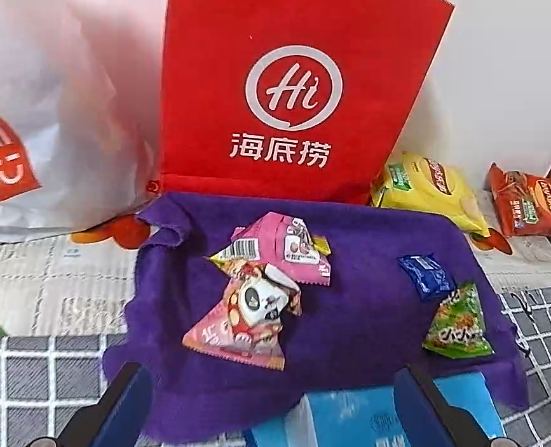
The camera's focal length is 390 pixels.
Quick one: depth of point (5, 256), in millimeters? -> 318 millimeters
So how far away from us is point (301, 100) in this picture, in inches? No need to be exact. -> 13 inches
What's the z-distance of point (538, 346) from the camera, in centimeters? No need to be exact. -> 36 centimeters
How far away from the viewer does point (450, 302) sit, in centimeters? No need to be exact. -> 34 centimeters
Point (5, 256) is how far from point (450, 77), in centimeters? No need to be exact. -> 57 centimeters
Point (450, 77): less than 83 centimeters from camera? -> yes
